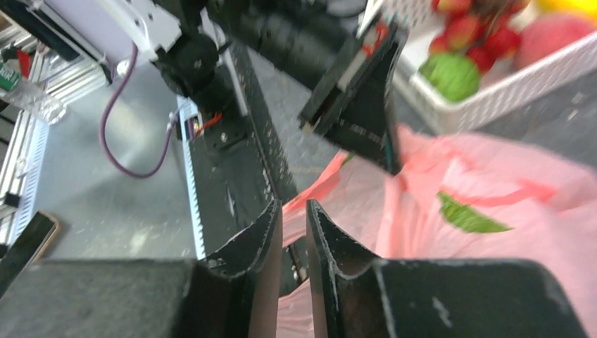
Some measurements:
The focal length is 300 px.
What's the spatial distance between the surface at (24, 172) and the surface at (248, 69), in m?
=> approximately 0.55 m
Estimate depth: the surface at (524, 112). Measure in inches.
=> approximately 14 in
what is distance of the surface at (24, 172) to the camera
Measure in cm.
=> approximately 66 cm
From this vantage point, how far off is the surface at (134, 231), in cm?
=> approximately 48 cm
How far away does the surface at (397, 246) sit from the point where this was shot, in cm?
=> approximately 27 cm
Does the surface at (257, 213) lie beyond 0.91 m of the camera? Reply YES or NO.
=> NO
